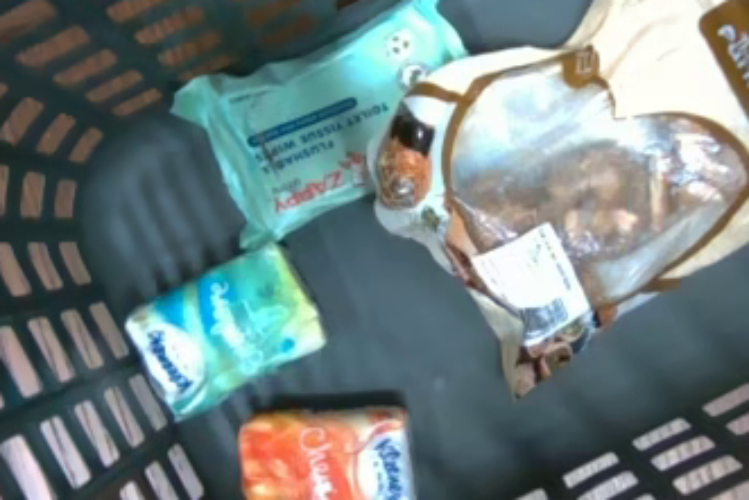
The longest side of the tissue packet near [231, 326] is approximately 7.4 cm.
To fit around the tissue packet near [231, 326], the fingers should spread 4.8 cm.
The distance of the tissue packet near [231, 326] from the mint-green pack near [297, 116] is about 9.3 cm.
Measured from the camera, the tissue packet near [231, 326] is 31.2 cm away.
